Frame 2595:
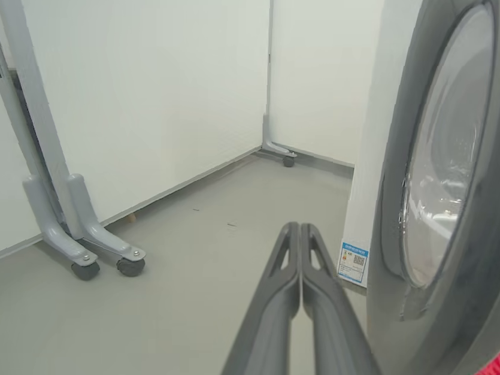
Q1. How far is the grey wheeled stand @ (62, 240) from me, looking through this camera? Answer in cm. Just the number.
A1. 70.2

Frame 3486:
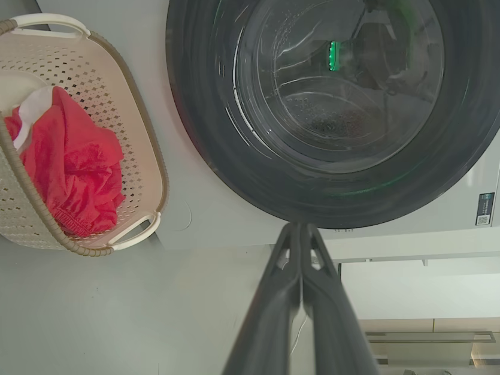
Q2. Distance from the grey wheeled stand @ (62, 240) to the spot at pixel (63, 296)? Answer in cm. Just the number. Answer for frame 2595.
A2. 13.3

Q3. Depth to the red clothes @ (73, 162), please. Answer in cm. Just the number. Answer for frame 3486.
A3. 40.4

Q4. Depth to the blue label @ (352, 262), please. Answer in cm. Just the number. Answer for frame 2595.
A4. 64.9

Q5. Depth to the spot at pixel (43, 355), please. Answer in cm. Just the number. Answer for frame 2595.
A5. 52.4

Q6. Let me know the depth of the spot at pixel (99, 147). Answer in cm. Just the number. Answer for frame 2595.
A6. 72.5

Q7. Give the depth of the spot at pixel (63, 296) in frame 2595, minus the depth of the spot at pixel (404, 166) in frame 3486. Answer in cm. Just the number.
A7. 23.8

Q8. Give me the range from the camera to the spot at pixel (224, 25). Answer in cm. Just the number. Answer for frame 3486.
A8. 36.1

